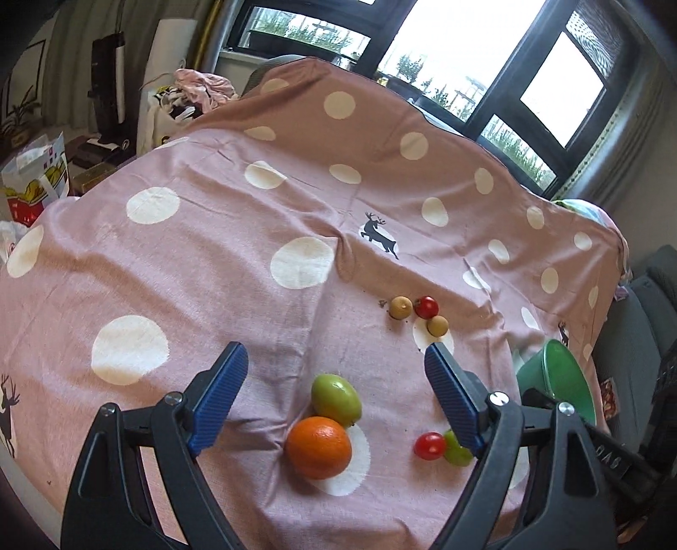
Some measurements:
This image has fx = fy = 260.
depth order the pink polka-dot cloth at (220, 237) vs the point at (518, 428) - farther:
The pink polka-dot cloth at (220, 237).
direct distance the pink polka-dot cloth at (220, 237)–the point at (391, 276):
19.9 cm.
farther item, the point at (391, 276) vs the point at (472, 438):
The point at (391, 276).
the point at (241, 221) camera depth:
28.0 cm.
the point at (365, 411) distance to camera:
20.1 cm.
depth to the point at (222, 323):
19.7 cm.
